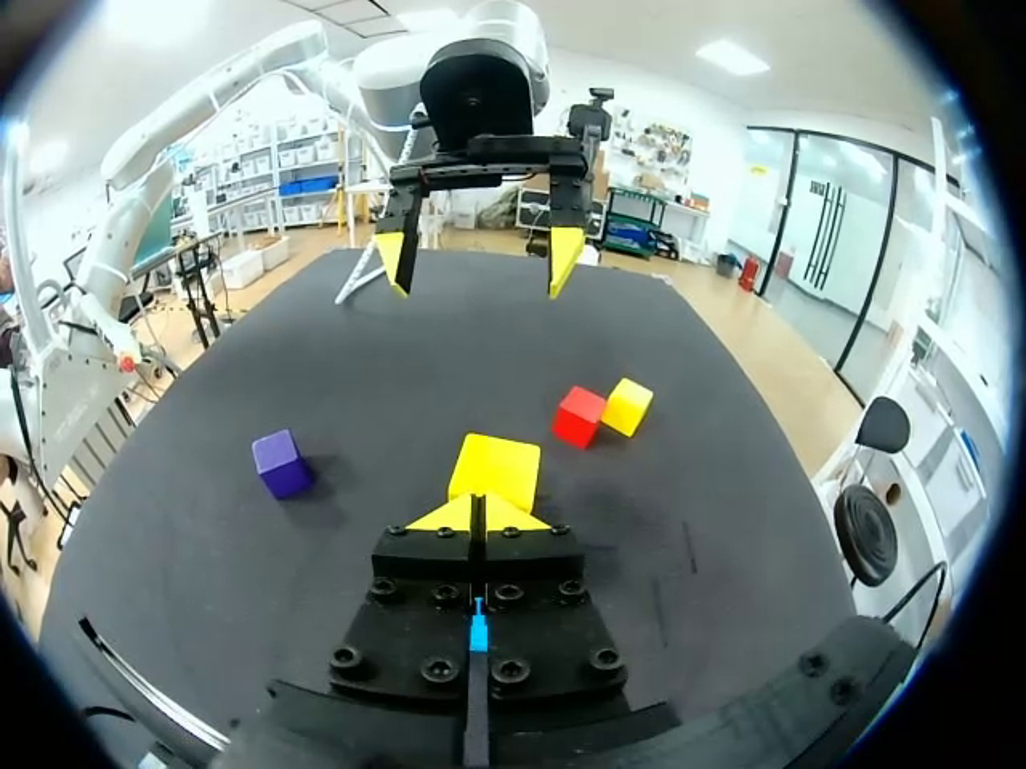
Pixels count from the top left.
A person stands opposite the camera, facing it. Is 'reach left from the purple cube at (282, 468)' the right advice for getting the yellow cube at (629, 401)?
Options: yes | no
yes

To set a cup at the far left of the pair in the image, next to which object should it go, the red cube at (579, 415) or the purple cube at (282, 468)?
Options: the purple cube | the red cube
the purple cube

